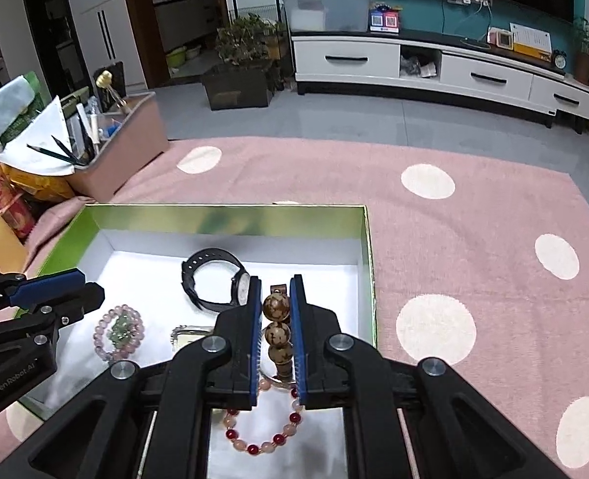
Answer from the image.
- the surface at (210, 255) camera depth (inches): 10.9
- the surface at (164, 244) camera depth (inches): 11.0
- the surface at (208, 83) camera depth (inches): 59.4
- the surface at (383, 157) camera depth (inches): 15.2
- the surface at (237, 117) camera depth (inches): 60.5
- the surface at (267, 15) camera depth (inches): 60.9
